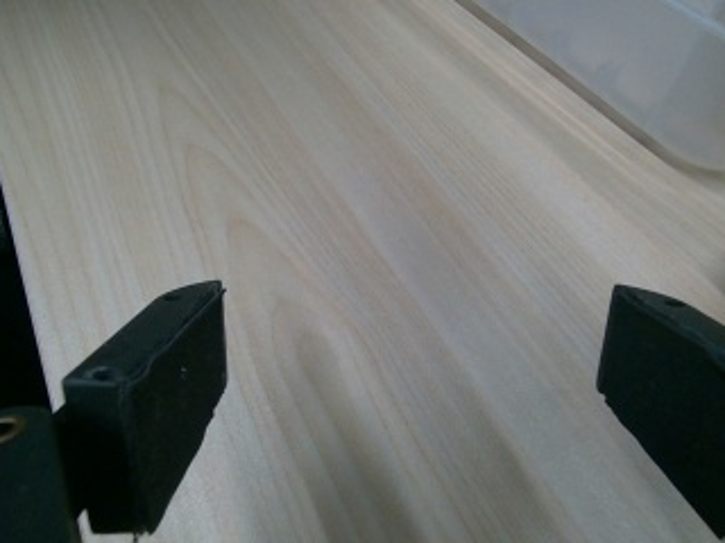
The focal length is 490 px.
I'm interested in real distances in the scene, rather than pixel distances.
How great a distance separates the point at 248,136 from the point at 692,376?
0.542 ft

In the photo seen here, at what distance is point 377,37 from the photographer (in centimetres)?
22.1

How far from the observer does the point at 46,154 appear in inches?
7.45

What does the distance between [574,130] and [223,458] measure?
0.167 m

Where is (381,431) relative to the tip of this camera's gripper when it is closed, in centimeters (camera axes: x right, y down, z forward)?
(-0.4, 3.6, 1.9)

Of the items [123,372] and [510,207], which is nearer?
[123,372]

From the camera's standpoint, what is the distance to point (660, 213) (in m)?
0.165

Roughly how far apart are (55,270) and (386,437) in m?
0.120

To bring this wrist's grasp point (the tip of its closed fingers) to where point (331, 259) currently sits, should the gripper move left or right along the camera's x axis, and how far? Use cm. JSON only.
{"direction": "left", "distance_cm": 1.9}

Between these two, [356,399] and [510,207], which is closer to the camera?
[356,399]

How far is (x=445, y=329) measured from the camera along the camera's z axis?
14.6 centimetres

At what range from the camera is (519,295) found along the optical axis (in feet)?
0.494

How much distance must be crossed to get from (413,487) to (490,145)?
0.404 ft

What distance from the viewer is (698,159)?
16.6 centimetres

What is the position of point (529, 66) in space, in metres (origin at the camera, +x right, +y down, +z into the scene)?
(0.070, -0.087, 0.207)

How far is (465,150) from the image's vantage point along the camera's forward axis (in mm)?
183

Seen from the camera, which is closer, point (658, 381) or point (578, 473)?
point (658, 381)

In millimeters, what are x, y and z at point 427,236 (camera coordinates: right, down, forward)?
(21, -12, 163)

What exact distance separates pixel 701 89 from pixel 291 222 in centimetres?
13.4

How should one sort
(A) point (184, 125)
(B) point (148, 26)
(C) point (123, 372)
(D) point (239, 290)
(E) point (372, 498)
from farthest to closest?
(B) point (148, 26)
(A) point (184, 125)
(D) point (239, 290)
(E) point (372, 498)
(C) point (123, 372)

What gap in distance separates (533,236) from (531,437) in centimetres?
6.6

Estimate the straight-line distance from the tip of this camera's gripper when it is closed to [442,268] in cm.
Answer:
4.8

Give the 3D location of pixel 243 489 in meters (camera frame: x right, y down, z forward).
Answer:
(-0.030, 0.055, 0.124)

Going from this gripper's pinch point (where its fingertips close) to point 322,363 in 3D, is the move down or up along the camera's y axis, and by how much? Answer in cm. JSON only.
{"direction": "down", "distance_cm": 2.0}

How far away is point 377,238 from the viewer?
163 millimetres

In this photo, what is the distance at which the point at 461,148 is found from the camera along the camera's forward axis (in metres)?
0.184

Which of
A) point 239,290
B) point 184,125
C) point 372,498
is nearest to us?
point 372,498
